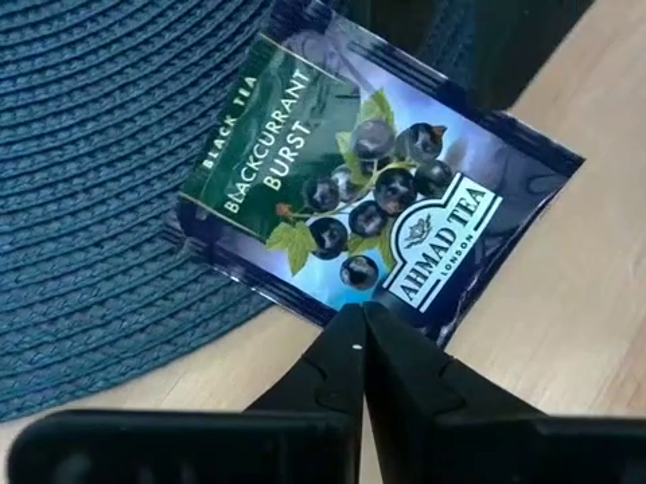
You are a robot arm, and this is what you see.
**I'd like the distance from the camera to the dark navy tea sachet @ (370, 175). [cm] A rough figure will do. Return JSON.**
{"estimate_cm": 10}

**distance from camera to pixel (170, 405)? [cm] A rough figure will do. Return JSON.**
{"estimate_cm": 10}

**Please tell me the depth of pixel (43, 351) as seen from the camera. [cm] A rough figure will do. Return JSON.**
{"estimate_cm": 10}

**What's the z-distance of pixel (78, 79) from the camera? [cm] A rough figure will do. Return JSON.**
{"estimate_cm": 12}

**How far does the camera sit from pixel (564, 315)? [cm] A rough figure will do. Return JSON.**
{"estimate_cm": 11}

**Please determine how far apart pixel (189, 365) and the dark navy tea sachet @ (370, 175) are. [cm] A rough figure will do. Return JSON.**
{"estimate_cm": 6}

